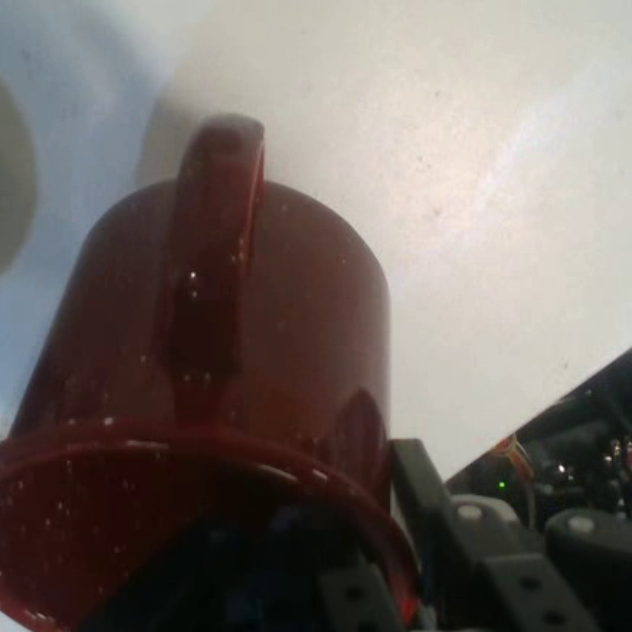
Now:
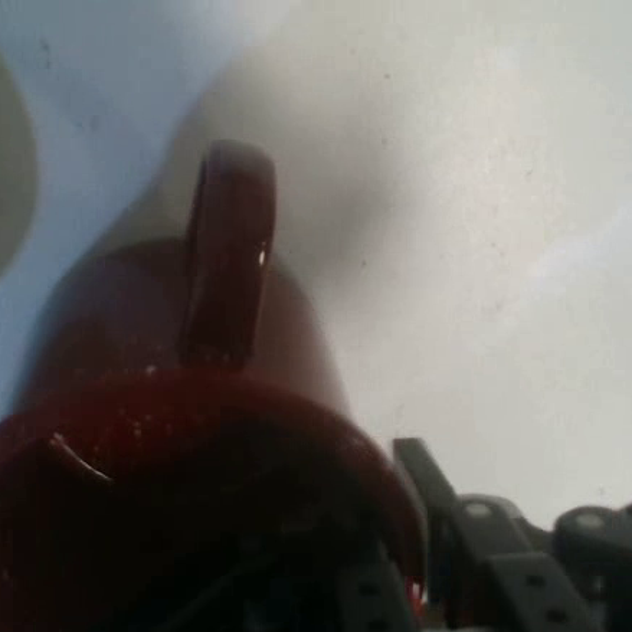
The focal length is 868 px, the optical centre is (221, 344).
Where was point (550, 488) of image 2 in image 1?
[519, 370]
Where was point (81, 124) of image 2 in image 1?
[63, 114]
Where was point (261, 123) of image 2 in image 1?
[207, 88]
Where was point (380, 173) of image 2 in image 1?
[313, 114]
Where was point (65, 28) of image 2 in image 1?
[38, 38]
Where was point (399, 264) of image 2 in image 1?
[345, 189]
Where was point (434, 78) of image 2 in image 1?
[340, 28]
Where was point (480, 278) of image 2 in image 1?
[415, 191]
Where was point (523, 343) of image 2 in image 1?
[465, 242]
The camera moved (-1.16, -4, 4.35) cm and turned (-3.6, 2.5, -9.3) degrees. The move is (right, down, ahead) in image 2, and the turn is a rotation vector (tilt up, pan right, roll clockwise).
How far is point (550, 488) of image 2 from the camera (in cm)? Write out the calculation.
In image 1: (519, 370)
Lens distortion: small
Corrected for the turn = (519, 370) rotated by (3.6, -2.5, 9.3) degrees = (473, 360)
Disparity in y = 360 - 488 = -128 px
Pixels from centre = 360 - 344 = 16 px
Depth = (focal length × move down - pixels from centre × move ahead) / disparity = (868 × (-4) - 16 × 4.35) / (-128) = (-3472 - 69.6) / (-128) = -3541.6 / (-128) = 27.7 cm
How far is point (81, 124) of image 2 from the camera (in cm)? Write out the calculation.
In image 1: (63, 114)
Lens distortion: small
Corrected for the turn = (63, 114) rotated by (3.6, -2.5, 9.3) degrees = (65, 26)
Disparity in y = 26 - 124 = -98 px
Pixels from centre = 26 - 344 = -318 px
Depth = (focal length × move down - pixels from centre × move ahead) / disparity = (868 × (-4) - (-318) × 4.35) / (-98) = (-3472 - (-1383.3)) / (-98) = -2088.7 / (-98) = 21.3 cm
